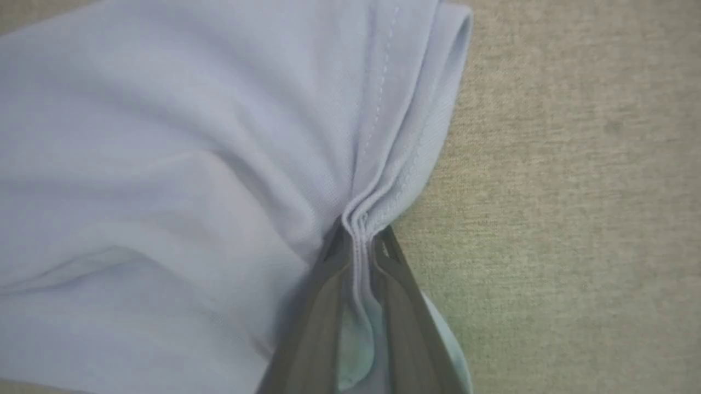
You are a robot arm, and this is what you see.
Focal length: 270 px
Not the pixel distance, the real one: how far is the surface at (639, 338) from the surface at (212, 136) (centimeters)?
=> Looks like 16.7 cm.
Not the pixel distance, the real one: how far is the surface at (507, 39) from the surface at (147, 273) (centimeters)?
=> Looks like 16.1 cm.
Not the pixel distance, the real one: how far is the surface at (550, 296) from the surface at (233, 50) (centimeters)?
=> Looks like 14.1 cm.
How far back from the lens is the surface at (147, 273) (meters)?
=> It's about 0.108 m away.
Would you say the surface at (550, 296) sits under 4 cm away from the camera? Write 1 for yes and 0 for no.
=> 0
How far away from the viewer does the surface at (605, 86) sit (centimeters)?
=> I'd estimate 8.4 cm.
